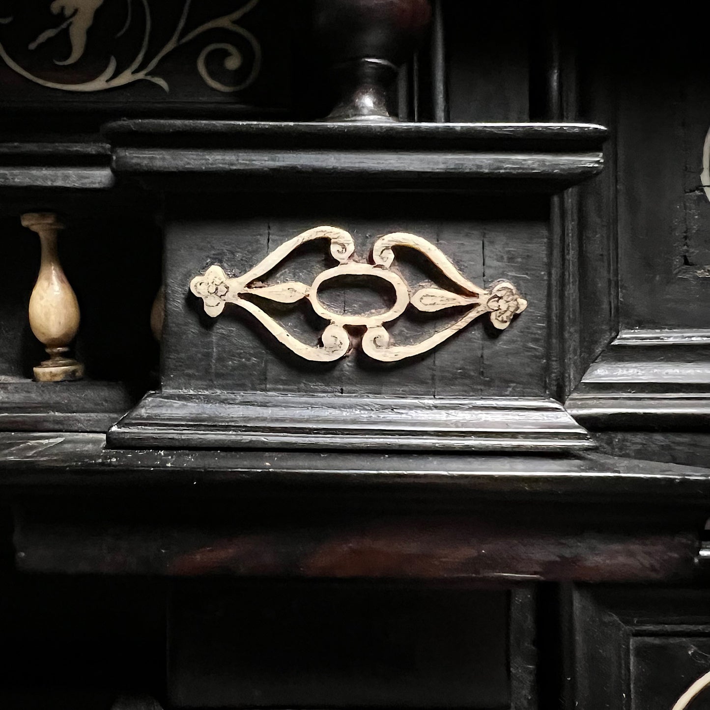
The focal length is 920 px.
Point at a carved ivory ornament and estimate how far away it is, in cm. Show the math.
Location: (371, 323)
Endpoints: (189, 286), (525, 303)
Apparent size = sqrt((525 - 189)^2 + (303 - 286)^2) = 336 px
Real size: about 8.7 cm
Distance from the camera = focal length * real size / apparent size = 920 * 8.7 / 336 = 23.8 cm
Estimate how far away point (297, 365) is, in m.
0.241
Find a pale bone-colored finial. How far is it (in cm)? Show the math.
Location: (52, 304)
Endpoints: (43, 212), (60, 381)
Apparent size = sqrt((60 - 43)^2 + (381 - 212)^2) = 170 px
Real size: about 5.1 cm
Distance from the camera = focal length * real size / apparent size = 920 * 5.1 / 170 = 27.6 cm
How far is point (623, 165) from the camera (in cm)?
29.5
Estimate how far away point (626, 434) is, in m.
0.289
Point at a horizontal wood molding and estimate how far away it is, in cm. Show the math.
Location: (355, 155)
Endpoints: (114, 151), (601, 158)
Apparent size = sqrt((601 - 114)^2 + (158 - 151)^2) = 487 px
Real size: about 12.3 cm
Distance from the camera = focal length * real size / apparent size = 920 * 12.3 / 487 = 23.2 cm
